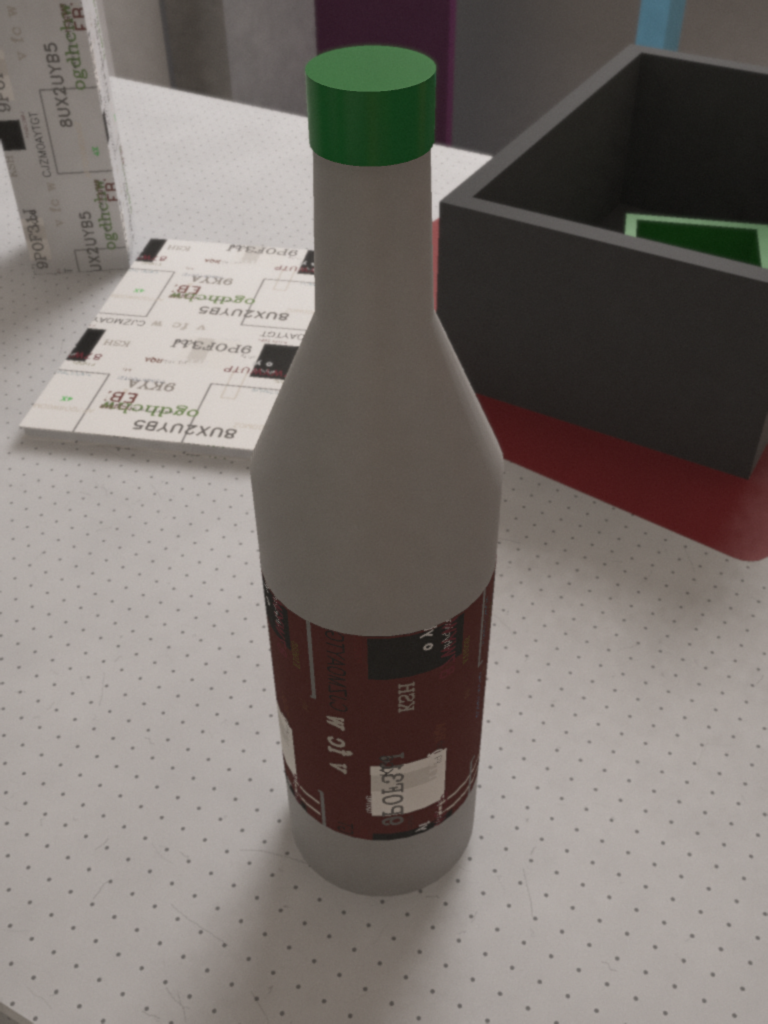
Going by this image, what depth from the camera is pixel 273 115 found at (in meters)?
1.01

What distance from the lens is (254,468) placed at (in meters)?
0.31

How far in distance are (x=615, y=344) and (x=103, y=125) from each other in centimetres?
37.8

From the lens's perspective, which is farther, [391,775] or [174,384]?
[174,384]

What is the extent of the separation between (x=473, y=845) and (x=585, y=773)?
6.0 cm

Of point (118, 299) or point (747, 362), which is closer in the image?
point (747, 362)

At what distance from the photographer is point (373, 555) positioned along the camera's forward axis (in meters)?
0.29

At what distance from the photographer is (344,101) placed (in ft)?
0.78

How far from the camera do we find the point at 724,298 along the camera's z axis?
0.55 m

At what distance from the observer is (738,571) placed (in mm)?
549

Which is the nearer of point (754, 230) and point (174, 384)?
point (174, 384)

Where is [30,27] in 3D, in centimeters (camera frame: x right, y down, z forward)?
(-22.2, -30.4, 67.3)

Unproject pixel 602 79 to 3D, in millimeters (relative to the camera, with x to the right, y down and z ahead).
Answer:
(150, -298, 739)

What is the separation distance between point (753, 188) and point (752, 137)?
0.04 meters

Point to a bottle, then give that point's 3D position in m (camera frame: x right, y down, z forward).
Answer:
(377, 506), at (-0.002, -0.001, 0.289)

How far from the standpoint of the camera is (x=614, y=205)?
847mm

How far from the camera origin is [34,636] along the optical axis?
519 millimetres

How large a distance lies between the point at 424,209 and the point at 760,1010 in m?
0.30
